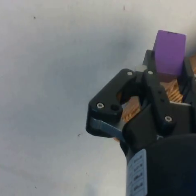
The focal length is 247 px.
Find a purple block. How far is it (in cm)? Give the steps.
Pixel: (168, 55)
Edge pixels: (164, 74), (172, 32)
Apparent size = √((172 − 164)² + (74 − 32)²) = 43 px
Physical size ≈ 4.0 cm
Depth = focal length × physical size / apparent size = 247 × 4.0 / 43 = 23.0 cm
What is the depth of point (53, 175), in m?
0.546
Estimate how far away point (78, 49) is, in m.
0.346
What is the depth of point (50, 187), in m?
0.577
